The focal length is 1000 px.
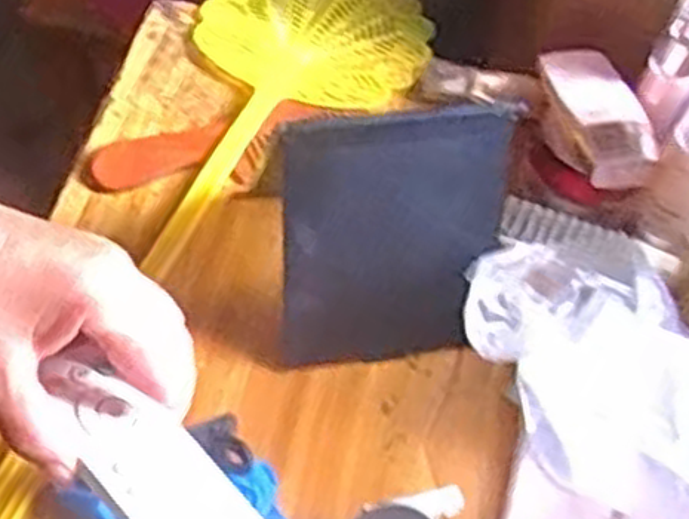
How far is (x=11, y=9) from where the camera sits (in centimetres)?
172.9

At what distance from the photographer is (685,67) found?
0.538 m

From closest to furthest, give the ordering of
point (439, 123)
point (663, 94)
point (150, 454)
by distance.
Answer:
1. point (150, 454)
2. point (439, 123)
3. point (663, 94)

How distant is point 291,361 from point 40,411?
167mm

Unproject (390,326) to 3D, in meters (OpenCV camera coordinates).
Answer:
(0.024, 0.035, 0.515)

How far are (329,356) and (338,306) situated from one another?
0.030m

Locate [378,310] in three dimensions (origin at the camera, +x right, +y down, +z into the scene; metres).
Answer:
(0.017, 0.026, 0.510)

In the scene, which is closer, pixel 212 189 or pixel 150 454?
pixel 150 454

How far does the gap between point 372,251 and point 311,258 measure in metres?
0.031

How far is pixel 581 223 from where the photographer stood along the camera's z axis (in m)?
0.561

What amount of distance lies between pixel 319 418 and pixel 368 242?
3.71 inches

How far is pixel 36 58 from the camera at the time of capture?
5.816ft

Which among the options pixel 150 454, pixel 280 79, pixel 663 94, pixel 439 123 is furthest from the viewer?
pixel 280 79

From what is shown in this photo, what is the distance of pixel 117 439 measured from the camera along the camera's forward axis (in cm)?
39.3

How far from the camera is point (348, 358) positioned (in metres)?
0.519

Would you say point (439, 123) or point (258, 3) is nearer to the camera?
point (439, 123)

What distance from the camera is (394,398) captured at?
51.5cm

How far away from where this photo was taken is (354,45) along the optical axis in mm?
628

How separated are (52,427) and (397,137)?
0.197m

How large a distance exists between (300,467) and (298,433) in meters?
0.018

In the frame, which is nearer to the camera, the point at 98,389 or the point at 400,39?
the point at 98,389

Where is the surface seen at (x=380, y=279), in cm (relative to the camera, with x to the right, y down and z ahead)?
(1.8, 1.0, 50.1)

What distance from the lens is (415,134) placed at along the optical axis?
0.455 meters
